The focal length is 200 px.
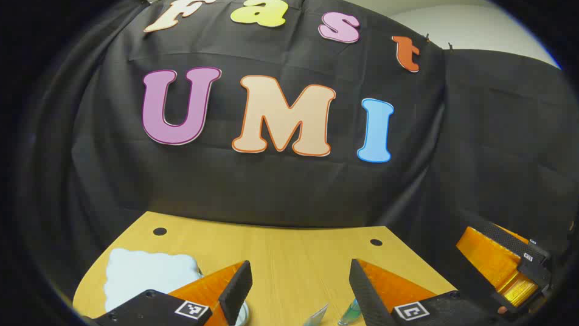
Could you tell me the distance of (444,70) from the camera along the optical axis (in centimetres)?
73.9

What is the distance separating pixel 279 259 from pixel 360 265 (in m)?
0.496

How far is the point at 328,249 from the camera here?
614 millimetres

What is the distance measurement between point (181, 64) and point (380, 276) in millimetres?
978

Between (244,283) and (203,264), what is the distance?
1.509 feet

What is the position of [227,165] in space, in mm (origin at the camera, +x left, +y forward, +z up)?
(238, 716, -9)

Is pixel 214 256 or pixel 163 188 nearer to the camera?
pixel 214 256

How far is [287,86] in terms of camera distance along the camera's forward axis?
0.708m

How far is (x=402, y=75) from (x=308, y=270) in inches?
40.06

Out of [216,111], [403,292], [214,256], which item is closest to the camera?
[403,292]

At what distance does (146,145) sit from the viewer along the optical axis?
69.9cm

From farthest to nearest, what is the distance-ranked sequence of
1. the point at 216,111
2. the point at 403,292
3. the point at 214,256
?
the point at 216,111
the point at 214,256
the point at 403,292

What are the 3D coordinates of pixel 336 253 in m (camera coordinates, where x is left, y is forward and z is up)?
(-0.160, 0.588, -0.355)

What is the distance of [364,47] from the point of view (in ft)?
2.414

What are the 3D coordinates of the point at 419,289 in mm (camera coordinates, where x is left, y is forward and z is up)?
(-74, 69, -81)

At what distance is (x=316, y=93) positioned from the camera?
720 mm

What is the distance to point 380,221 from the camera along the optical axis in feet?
2.726

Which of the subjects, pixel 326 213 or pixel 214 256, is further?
pixel 326 213

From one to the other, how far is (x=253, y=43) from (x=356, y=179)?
792 mm

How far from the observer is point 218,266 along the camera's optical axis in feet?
1.496

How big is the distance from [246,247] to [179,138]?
526 millimetres

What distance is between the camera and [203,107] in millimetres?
678
